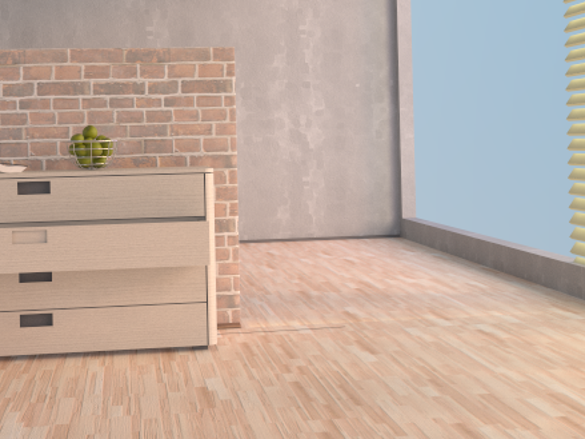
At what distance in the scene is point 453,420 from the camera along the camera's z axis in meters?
2.96

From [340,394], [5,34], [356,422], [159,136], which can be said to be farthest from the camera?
[5,34]

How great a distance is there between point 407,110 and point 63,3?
2455 millimetres

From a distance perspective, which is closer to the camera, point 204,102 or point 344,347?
point 344,347

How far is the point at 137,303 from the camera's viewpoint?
3.99 meters

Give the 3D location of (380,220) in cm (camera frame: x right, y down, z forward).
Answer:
(62, 1, 829)

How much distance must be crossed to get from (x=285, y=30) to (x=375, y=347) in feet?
14.7

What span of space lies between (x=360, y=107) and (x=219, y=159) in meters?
3.89

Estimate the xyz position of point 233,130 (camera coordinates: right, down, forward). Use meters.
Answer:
(-0.22, -0.34, 4.45)

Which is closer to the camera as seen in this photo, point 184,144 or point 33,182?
point 33,182

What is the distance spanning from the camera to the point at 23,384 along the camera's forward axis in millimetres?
3557

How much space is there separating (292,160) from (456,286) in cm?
283

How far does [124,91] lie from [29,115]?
35cm

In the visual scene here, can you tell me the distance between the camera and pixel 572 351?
3830mm

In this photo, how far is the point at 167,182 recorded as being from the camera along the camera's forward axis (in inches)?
157

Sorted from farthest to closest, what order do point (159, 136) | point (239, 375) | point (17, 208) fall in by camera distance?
point (159, 136) → point (17, 208) → point (239, 375)

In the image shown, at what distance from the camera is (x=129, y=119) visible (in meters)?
4.40

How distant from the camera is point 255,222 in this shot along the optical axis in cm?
817

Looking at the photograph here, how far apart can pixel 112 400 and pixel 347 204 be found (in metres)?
5.06

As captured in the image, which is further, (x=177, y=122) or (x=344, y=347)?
(x=177, y=122)

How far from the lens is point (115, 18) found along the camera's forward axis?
794 cm

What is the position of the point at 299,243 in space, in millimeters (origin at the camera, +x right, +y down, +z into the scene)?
(46, 158, 8014)

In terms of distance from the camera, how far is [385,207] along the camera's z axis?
27.2 ft
